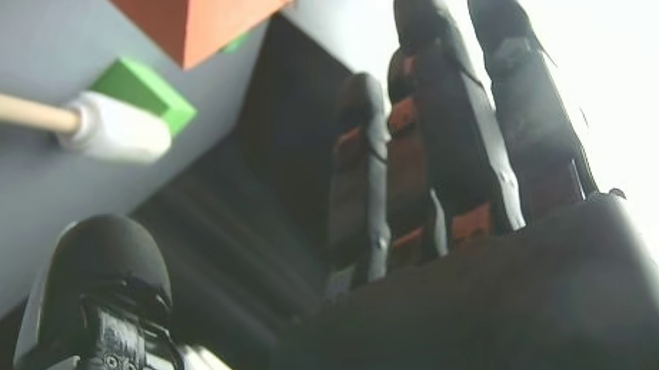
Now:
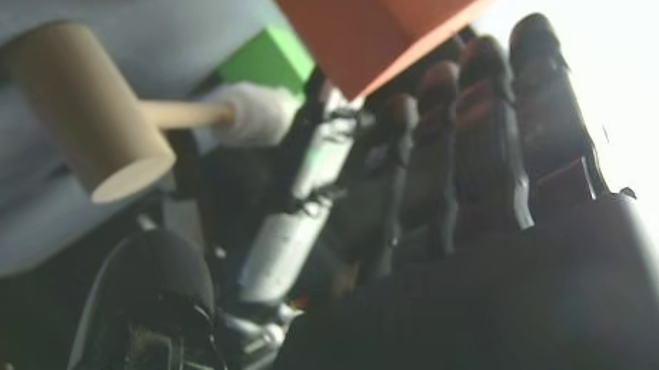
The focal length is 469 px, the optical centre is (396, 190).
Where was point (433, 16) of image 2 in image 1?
out of view
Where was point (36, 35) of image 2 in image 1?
out of view
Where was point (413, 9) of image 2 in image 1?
out of view
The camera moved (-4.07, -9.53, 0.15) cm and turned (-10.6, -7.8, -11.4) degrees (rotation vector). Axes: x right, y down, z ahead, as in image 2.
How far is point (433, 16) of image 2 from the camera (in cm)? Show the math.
Same point in image 1: out of view, so can't triangulate
Depth ≈ 18.8 cm
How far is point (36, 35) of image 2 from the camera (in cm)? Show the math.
Same point in image 1: out of view, so can't triangulate
Depth ≈ 20.1 cm
